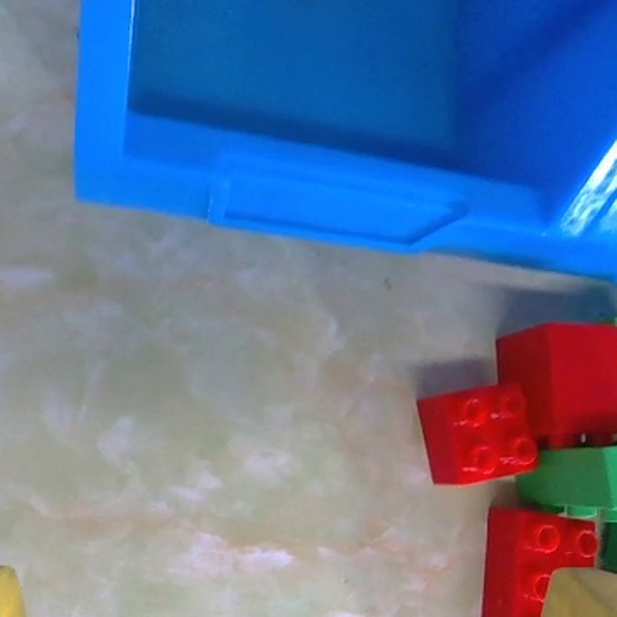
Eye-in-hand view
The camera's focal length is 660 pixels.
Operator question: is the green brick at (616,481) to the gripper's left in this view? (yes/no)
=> No.
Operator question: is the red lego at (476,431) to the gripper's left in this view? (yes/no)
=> No.
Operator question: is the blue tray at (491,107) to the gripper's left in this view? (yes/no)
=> No.
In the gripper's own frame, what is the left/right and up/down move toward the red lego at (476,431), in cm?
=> You'd move 6.5 cm right and 5.8 cm down.
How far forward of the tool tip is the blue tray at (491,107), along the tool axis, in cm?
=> 18.5 cm from the fingertips.
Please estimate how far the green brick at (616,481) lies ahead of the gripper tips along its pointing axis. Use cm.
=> Something like 9.0 cm.
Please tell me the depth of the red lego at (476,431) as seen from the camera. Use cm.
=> It's roughly 22.2 cm from the lens.
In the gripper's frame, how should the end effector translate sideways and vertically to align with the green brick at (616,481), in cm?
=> You'd move 10.3 cm right and 5.9 cm down.
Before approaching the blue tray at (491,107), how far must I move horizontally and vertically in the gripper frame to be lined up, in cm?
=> Go 7.5 cm right and 3.6 cm up.
